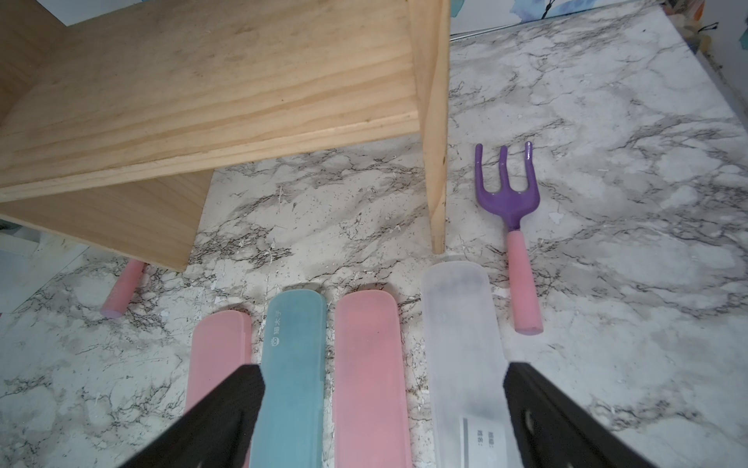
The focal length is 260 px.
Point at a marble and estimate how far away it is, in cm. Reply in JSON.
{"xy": [593, 83], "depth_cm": 36.2}
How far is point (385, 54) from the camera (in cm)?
16.6
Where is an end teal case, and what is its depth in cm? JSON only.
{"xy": [286, 437], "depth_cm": 27.8}
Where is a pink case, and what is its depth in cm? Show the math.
Position in the image: (370, 406)
Edge pixels: (334, 381), (404, 378)
Apparent size = sqrt((404 - 334)**2 + (381 - 378)**2) = 70 px
Physical size ~ 7.9 cm
Depth = focal length * physical size / apparent size = 260 * 7.9 / 70 = 29.3 cm
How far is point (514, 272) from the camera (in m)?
0.28
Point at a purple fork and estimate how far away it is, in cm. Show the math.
Position in the image: (510, 203)
Edge pixels: (505, 146), (515, 330)
Apparent size = sqrt((515 - 505)**2 + (330 - 146)**2) = 184 px
Physical size ~ 21.4 cm
Depth = focal length * physical size / apparent size = 260 * 21.4 / 184 = 30.2 cm
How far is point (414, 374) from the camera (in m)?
0.28
